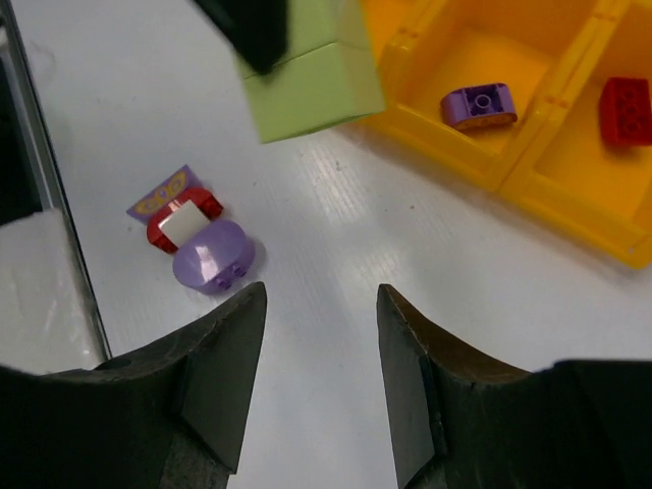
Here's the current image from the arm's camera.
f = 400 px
For a person standing opposite the camera and facing it, which side of the yellow-green lego @ [322, 86] is the purple brick @ [481, 106] on from their point of view, left or right?
(a) right
(b) left
(b) left
Which answer, left or right, is the true side of the gripper where the purple brick @ [481, 106] sits in the camera view?
(a) left
(b) right
(b) right
